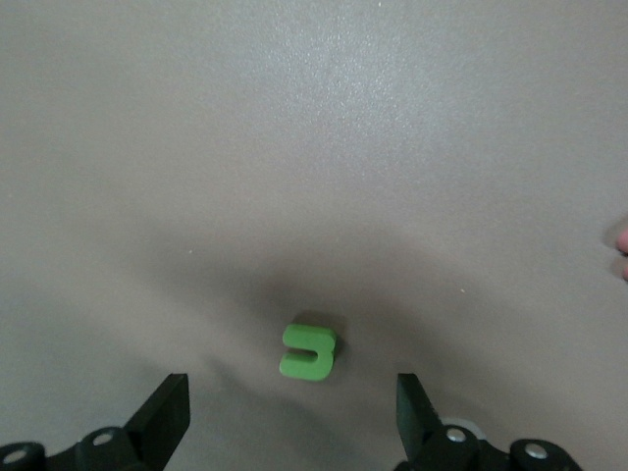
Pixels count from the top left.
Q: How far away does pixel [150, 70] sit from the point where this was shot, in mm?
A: That's 164 millimeters.
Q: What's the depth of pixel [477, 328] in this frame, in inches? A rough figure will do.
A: Pixel [477, 328] sits about 7 inches away.
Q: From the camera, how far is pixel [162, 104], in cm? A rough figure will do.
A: It's about 17 centimeters away.
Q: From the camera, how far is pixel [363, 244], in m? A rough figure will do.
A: Somewhere near 0.17 meters.
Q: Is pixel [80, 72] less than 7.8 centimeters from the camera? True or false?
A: False
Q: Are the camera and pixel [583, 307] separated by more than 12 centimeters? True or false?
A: True
